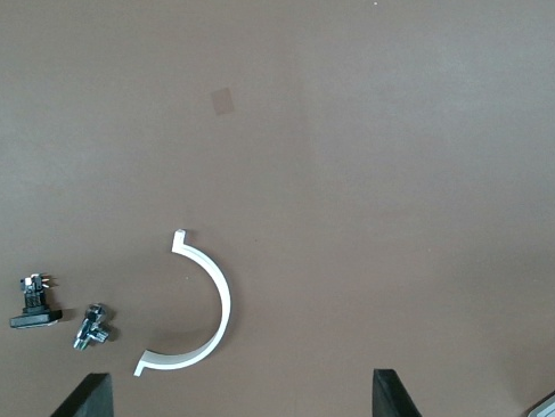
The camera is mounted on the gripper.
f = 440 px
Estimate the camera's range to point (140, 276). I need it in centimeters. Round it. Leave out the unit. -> 55
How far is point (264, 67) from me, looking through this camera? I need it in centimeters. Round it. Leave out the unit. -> 52
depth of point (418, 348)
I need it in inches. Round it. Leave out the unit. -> 22
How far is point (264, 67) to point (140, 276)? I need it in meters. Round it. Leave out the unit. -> 0.30
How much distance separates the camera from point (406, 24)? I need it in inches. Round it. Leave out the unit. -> 20
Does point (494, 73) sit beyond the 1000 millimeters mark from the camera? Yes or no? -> no
